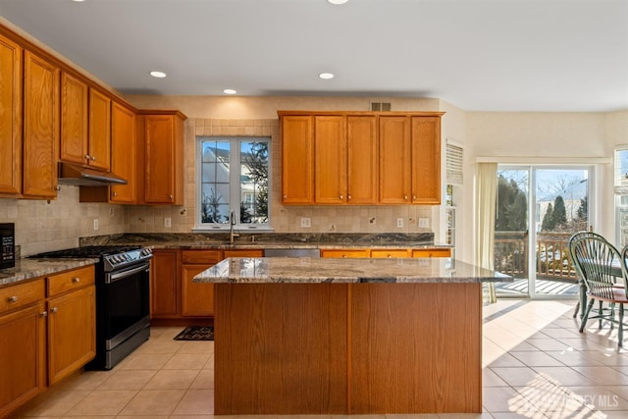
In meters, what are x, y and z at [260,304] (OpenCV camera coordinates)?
(-0.32, 0.58, 2.28)

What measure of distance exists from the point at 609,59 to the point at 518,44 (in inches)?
42.7

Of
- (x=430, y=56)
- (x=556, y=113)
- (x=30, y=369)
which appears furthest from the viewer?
(x=556, y=113)

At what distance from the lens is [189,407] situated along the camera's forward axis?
7.91 feet

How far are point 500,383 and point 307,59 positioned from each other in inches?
125

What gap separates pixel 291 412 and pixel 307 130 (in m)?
3.02

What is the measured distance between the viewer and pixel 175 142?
438cm

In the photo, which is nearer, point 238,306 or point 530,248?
point 238,306

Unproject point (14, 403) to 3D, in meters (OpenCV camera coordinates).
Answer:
(-1.70, 1.10, 2.13)

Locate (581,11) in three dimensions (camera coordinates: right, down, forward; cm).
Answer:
(195, -145, 274)

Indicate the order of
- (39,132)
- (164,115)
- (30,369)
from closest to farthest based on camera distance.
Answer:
(30,369) → (39,132) → (164,115)

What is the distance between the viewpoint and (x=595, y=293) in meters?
3.83

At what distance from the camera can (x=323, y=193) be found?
4.42m

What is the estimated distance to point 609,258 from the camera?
12.7 ft

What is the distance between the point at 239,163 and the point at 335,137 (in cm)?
128

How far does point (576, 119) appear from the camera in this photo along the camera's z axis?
5.36m

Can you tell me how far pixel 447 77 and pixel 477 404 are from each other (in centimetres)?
317

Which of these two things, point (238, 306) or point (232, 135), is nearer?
point (238, 306)

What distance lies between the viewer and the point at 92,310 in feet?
9.59

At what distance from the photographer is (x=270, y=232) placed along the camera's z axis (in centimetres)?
469

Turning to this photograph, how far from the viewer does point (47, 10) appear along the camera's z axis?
107 inches

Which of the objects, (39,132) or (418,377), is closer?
(418,377)

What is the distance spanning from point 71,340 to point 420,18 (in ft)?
11.3
